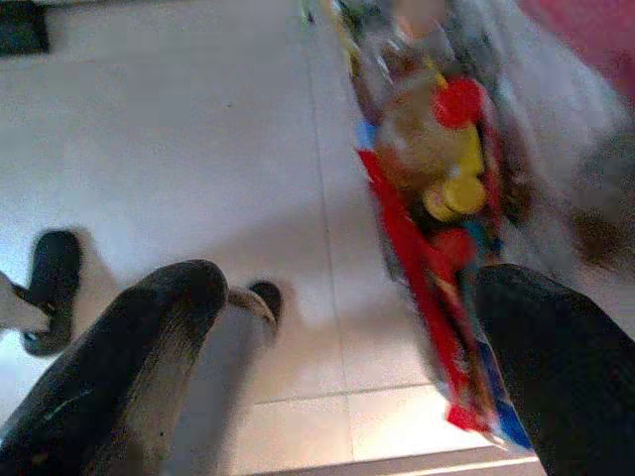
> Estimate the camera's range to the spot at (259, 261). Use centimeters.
The camera is 65.4 centimeters from the spot at (259, 261).
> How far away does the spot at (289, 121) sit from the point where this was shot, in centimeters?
Around 66.1 centimeters.
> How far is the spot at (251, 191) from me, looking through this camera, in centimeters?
About 65.8 centimeters from the camera.
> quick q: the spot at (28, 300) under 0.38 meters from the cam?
no
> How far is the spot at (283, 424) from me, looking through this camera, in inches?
About 25.0 inches.
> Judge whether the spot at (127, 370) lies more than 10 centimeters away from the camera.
no
